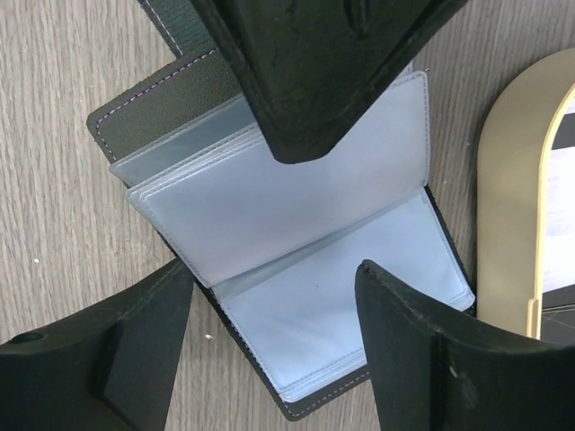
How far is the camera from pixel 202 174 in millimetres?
118

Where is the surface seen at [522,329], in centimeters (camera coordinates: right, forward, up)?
(8.6, 14.3, -4.2)

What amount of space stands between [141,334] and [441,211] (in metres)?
0.131

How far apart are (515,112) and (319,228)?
7.9cm

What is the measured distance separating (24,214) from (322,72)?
0.137 meters

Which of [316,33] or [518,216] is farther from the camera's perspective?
[518,216]

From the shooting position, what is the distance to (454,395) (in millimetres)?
67

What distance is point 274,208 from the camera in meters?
0.136

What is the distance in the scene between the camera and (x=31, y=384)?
0.053m

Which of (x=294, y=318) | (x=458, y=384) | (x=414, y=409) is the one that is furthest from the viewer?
(x=294, y=318)

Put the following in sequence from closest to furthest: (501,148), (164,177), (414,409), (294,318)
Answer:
(414,409)
(164,177)
(501,148)
(294,318)

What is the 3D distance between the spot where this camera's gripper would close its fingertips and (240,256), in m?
0.014

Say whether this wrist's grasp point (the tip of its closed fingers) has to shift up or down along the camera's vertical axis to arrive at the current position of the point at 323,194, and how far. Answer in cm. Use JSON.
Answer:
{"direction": "up", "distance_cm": 2.7}

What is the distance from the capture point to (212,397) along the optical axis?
0.180 meters

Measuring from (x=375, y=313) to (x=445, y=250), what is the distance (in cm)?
6.6

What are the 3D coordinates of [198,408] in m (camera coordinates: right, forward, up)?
(-0.042, 0.181, -0.091)

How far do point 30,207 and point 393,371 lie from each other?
14.3cm

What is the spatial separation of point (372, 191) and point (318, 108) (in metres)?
0.076

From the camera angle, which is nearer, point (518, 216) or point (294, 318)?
point (518, 216)

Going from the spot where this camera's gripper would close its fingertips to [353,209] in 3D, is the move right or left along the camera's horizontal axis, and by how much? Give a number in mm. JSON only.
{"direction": "right", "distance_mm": 31}

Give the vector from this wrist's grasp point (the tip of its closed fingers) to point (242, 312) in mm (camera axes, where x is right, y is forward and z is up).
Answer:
(-12, 10, -20)

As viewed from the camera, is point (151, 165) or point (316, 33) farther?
point (151, 165)

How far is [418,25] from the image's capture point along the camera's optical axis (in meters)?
0.065

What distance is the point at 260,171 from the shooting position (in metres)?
0.125

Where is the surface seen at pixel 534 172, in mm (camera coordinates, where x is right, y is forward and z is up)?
(78, 124, 14)

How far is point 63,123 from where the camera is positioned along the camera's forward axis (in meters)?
0.143

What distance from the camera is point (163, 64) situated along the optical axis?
142mm
